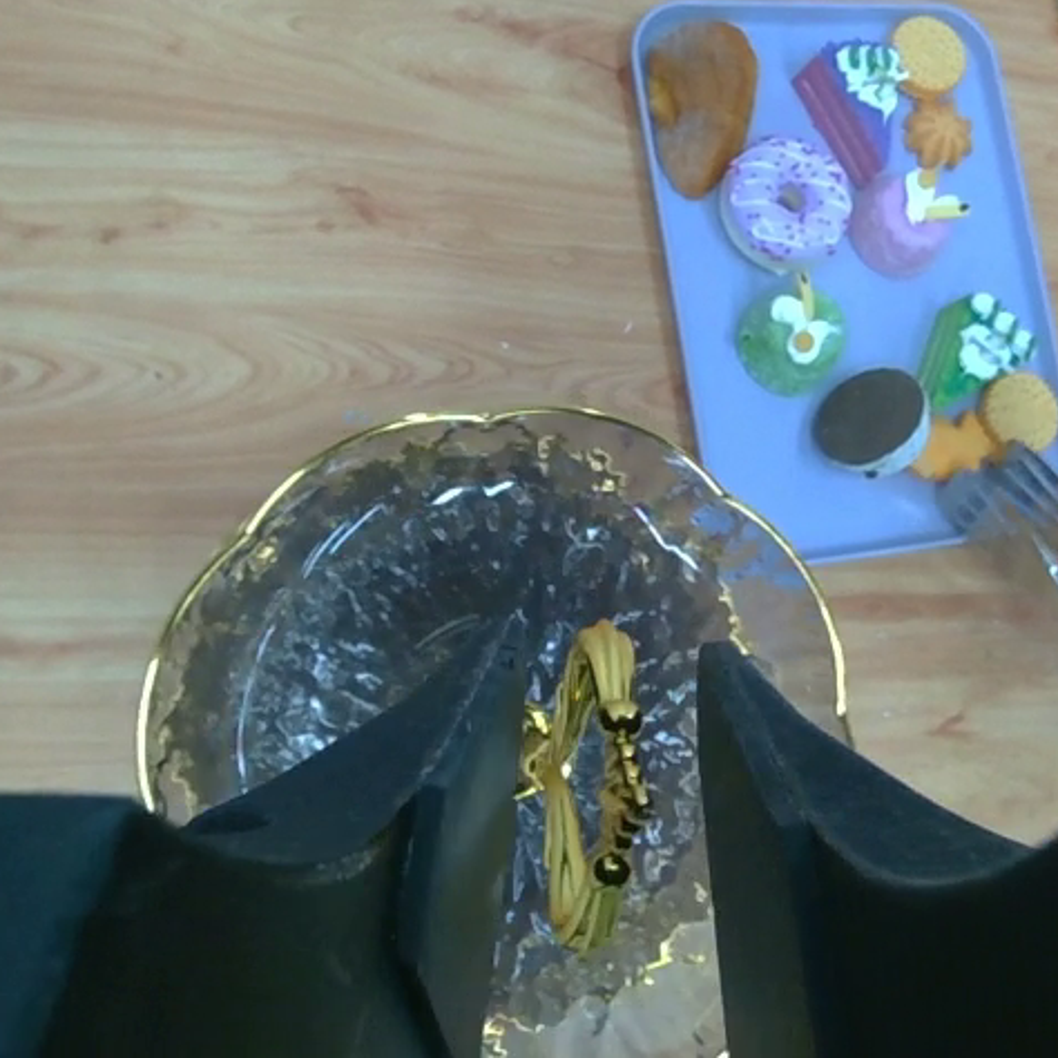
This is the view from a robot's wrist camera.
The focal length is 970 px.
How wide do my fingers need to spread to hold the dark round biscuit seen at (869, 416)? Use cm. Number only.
5.7
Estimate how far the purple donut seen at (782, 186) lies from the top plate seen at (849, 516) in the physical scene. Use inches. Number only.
6.9
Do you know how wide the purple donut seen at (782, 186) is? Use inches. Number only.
2.6
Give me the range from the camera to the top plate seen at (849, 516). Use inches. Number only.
19.9
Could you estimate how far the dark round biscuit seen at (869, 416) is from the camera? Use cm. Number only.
48.0
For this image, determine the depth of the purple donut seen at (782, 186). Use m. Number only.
0.500
